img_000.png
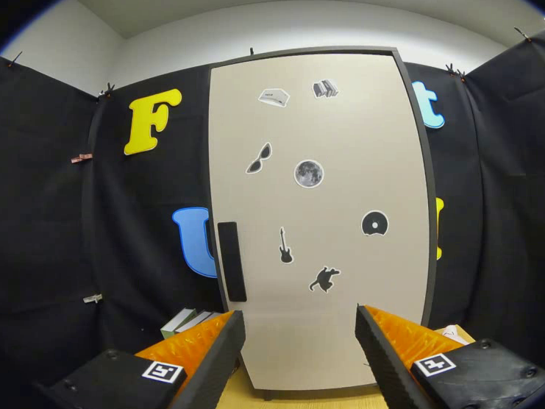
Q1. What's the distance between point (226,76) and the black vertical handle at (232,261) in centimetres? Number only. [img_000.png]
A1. 38.2

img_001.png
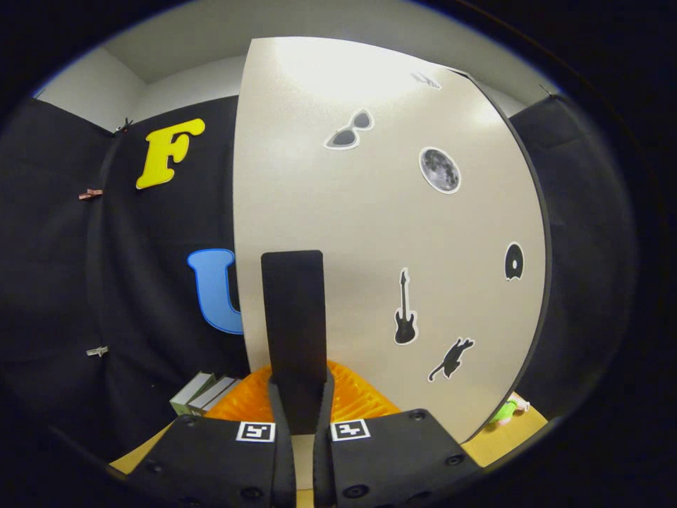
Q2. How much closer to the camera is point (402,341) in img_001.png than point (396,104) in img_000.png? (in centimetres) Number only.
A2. 15.9

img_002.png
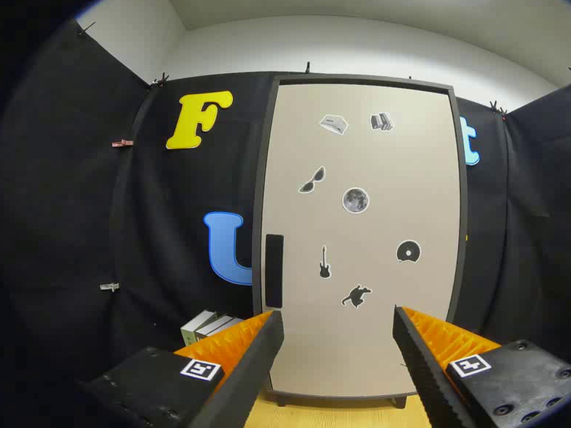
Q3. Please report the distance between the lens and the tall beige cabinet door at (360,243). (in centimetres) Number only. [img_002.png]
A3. 36.9

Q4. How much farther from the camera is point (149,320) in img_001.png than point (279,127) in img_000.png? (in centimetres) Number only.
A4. 11.8

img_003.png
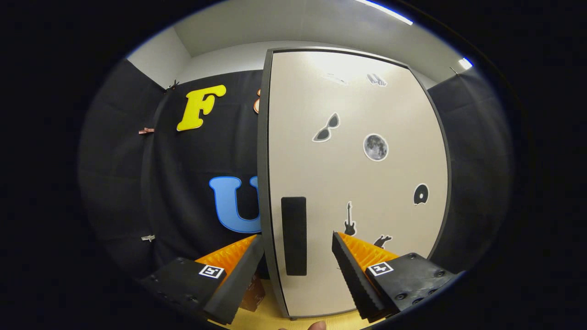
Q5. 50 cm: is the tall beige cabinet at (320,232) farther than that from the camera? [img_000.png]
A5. no

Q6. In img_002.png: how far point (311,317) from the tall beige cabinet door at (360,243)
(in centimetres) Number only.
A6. 16.9

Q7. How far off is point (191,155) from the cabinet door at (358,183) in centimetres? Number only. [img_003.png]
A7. 91.5

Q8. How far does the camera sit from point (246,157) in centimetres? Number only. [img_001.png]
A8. 15.5

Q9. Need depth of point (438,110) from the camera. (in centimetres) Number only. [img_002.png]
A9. 34.2

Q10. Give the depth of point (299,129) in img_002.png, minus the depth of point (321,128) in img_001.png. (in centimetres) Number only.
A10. 22.8

